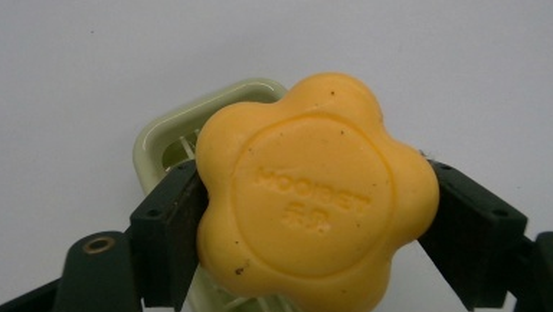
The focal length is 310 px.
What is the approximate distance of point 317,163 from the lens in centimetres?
6.8

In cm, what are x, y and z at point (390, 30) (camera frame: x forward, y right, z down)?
(22.0, 8.0, -8.8)

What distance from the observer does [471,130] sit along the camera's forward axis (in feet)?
0.626

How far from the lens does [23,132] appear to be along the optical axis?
0.190 m

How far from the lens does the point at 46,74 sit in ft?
0.676

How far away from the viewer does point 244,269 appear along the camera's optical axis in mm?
69

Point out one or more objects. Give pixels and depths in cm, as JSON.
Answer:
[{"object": "pale green soap dish", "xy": [187, 130], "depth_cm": 16.4}, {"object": "flower-shaped orange soap", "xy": [316, 200], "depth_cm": 6.8}]

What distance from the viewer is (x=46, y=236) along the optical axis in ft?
0.546

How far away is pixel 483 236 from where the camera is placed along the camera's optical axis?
0.223 ft

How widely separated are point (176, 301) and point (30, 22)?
9.89 inches

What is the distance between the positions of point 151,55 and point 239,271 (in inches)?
7.36

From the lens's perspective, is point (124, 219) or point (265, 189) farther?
point (124, 219)

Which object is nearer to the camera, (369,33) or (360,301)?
(360,301)

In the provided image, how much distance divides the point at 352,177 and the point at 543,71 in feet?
0.728

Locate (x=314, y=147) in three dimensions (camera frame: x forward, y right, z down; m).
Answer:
(0.068, 0.008, -0.002)

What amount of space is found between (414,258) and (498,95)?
0.123 metres

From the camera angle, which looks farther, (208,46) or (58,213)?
(208,46)

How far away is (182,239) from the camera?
7.3cm
